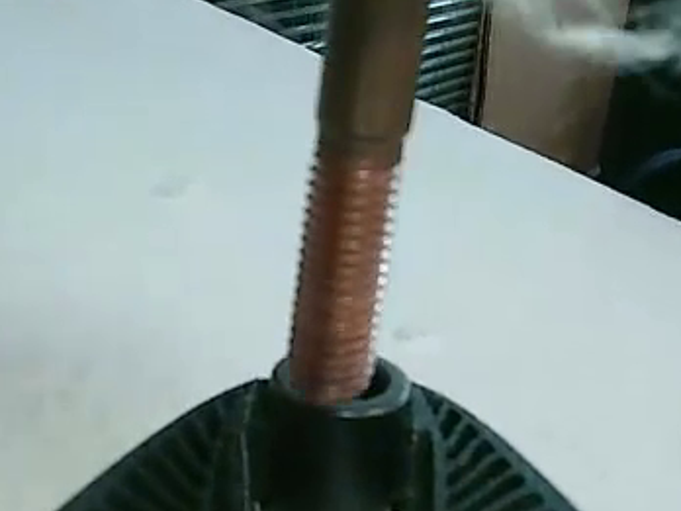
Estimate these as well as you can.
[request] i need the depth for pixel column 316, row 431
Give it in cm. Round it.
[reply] Around 12 cm
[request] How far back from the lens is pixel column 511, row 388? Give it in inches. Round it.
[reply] Around 13 in
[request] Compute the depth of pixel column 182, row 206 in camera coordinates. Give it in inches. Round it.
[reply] Around 16 in
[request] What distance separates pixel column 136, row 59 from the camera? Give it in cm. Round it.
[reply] Around 54 cm
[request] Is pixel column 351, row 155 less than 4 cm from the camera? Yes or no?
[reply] No
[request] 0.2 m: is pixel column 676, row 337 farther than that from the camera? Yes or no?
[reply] Yes
